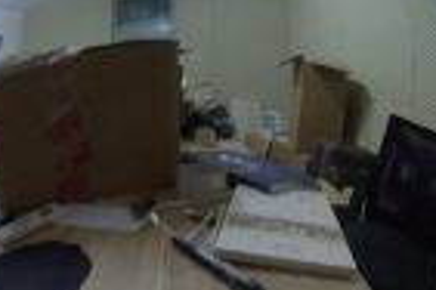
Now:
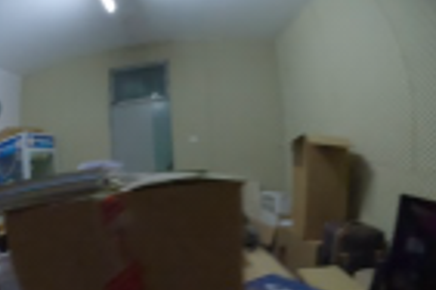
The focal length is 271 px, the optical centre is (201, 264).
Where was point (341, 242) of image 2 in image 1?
[330, 156]
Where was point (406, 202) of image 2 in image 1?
[395, 122]
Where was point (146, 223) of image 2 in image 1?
[86, 75]
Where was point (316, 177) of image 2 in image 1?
[312, 95]
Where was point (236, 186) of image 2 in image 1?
[173, 46]
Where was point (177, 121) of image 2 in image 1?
[180, 41]
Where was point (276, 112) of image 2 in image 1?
[283, 40]
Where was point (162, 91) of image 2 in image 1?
[167, 14]
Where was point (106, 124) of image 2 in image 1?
hidden
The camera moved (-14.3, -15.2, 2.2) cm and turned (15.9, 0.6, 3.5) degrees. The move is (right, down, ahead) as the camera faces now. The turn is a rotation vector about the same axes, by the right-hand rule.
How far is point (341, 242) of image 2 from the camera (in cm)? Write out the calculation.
Same point in image 1: (330, 156)
Lens distortion: too large to triangulate
Estimated depth ≈ 157.5 cm
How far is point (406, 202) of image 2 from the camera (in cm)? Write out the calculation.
Same point in image 1: (395, 122)
Lens distortion: too large to triangulate
Estimated depth ≈ 100.8 cm
